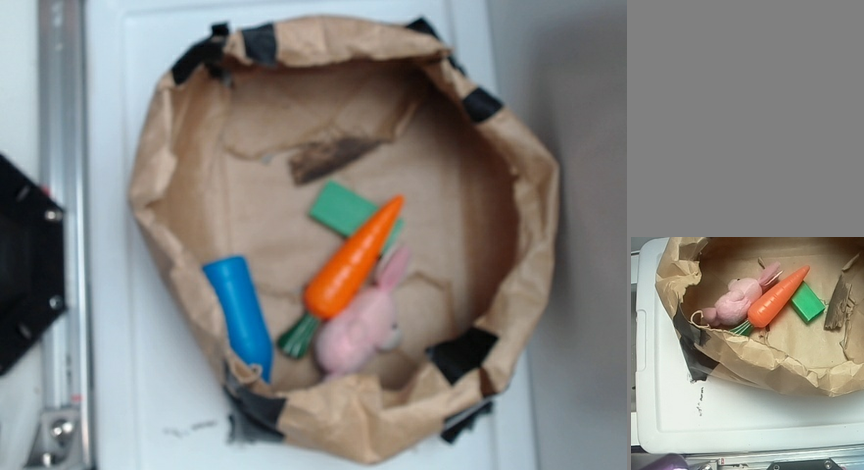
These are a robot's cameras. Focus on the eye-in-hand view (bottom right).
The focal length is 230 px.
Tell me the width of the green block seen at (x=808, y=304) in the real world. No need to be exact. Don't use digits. Four centimetres.
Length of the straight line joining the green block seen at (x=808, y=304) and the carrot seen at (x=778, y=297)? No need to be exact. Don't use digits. Four centimetres.
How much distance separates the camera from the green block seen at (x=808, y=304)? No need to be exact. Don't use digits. Twenty-nine centimetres.
